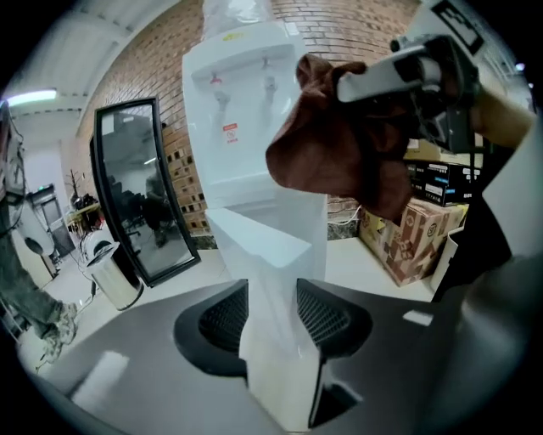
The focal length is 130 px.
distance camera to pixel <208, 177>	274 mm
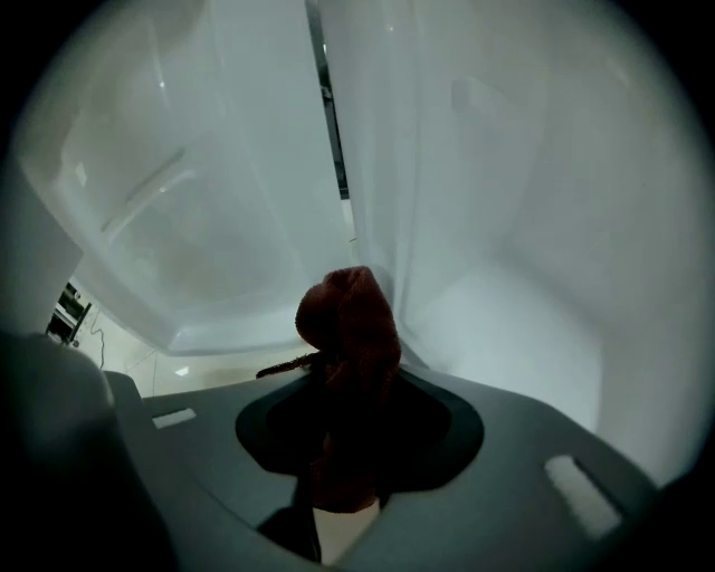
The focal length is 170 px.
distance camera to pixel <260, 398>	56 mm
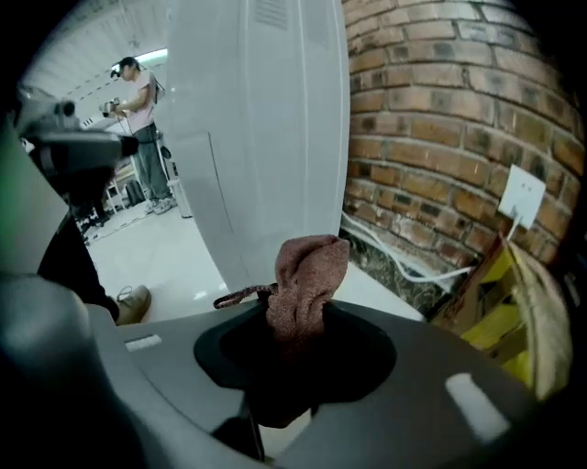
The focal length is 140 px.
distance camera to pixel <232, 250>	185 mm
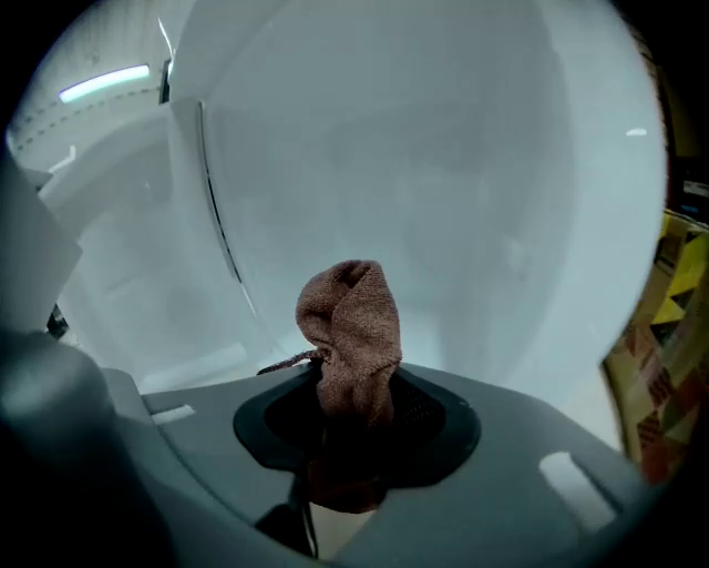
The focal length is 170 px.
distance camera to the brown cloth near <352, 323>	86 mm
